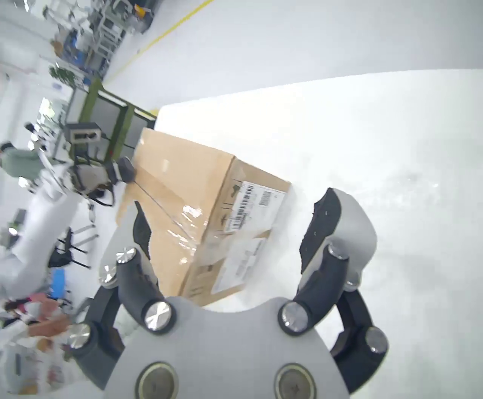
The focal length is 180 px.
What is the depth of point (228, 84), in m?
1.498
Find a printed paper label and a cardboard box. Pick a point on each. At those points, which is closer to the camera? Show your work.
Printed paper label: at (257, 204), depth ≈ 27.6 cm
Cardboard box: at (210, 208), depth ≈ 22.1 cm
Depths: 22.1 < 27.6
Answer: cardboard box
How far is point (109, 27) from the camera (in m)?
3.903
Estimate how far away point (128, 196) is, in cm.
41.0
